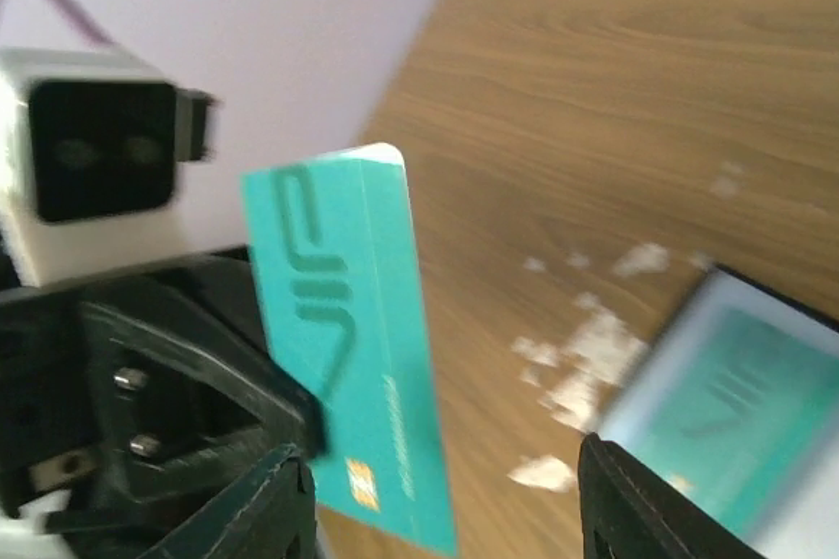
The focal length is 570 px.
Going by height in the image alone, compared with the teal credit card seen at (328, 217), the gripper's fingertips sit lower.
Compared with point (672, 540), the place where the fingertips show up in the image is higher.
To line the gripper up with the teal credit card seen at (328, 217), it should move 2.5 cm left and 3.1 cm up.
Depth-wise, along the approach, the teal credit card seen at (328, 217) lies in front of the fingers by 4.1 cm.
